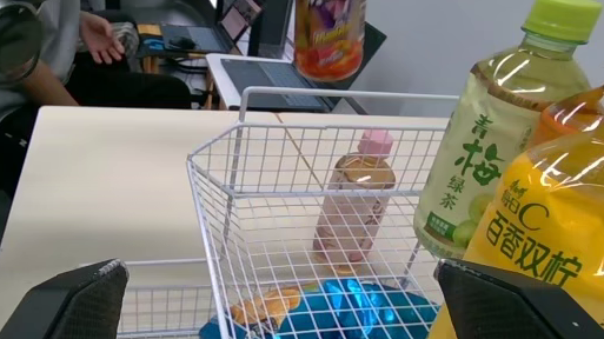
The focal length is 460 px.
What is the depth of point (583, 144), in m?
0.147
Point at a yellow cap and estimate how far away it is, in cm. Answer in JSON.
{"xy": [563, 17], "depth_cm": 21.5}
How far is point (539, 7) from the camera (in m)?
0.222
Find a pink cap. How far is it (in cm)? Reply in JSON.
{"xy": [374, 143], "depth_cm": 44.7}
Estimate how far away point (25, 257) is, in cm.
48.6
